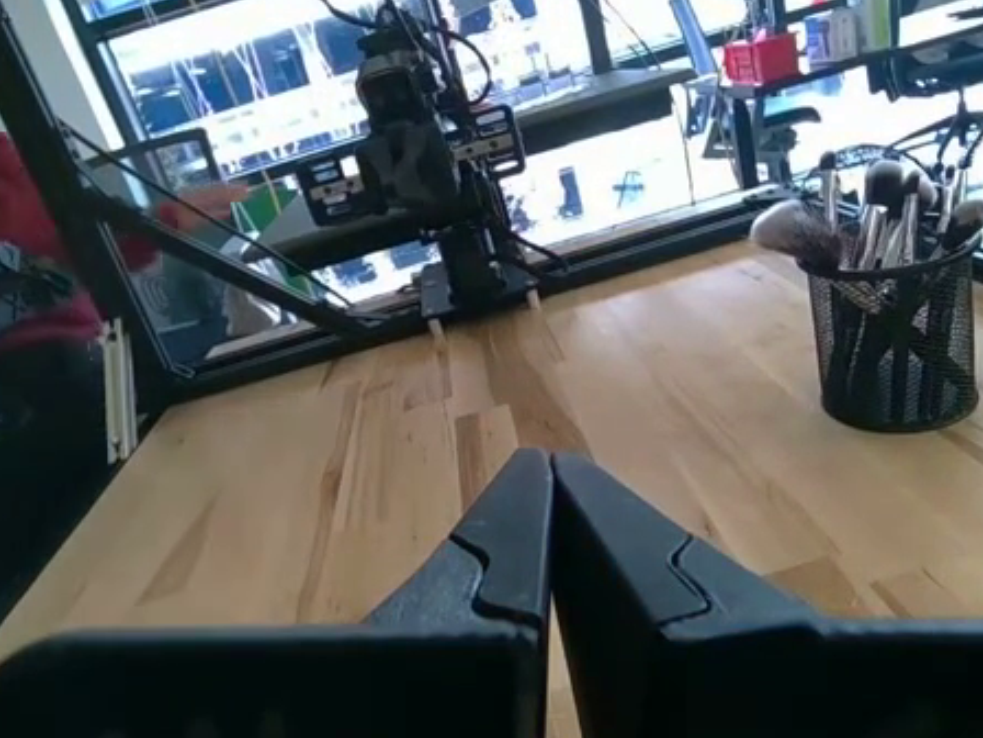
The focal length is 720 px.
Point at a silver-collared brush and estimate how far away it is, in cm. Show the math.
Location: (791, 231)
Edge pixels: (760, 215), (842, 249)
Size in pixels = sqrt((842 - 760)**2 + (249 - 215)**2) = 89 px
Physical size ~ 4.7 cm
Depth = focal length * physical size / size in pixels = 720 * 4.7 / 89 = 38.0 cm
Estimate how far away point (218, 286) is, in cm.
85.4
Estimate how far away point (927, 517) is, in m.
0.332
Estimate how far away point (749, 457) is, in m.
0.411
